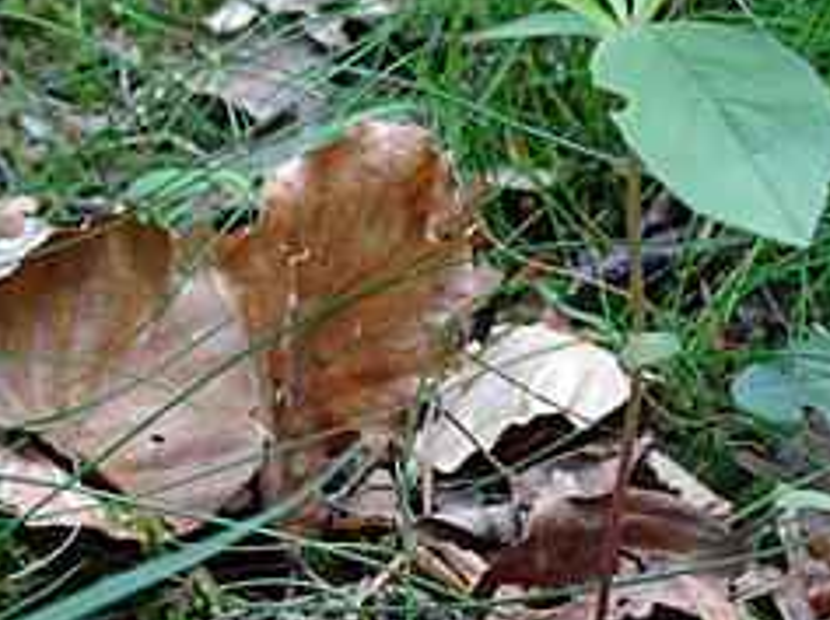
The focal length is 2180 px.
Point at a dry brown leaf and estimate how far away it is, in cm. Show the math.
Location: (348, 295)
Edge pixels: (285, 527), (397, 127)
Apparent span = √((397 - 285)² + (527 - 127)²) = 415 px
Real span ≈ 3.8 cm
Depth = focal length · real span / apparent span = 2180 · 3.8 / 415 = 20.0 cm
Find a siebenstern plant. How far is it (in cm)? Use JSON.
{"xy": [635, 19], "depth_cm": 15.5}
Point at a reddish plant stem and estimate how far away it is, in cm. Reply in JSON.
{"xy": [628, 450], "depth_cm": 15.8}
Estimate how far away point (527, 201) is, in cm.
22.8
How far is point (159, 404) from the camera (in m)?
0.20
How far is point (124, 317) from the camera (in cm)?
20.1
